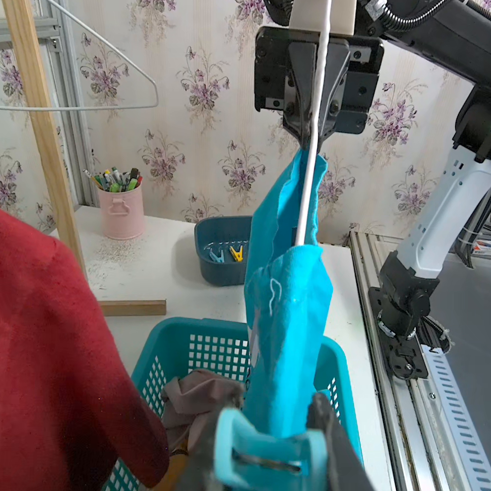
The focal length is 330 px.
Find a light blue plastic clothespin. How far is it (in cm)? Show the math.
Pixel: (264, 463)
Endpoints: (214, 443), (326, 470)
Size in the image = √((326 − 214)² + (470 − 443)²) = 115 px
Real size ≈ 2.5 cm
Depth = focal length × real size ÷ size in the image = 330 × 2.5 ÷ 115 = 7.2 cm
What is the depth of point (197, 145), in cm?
84.0
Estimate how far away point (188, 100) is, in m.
0.790
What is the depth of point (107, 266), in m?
0.688
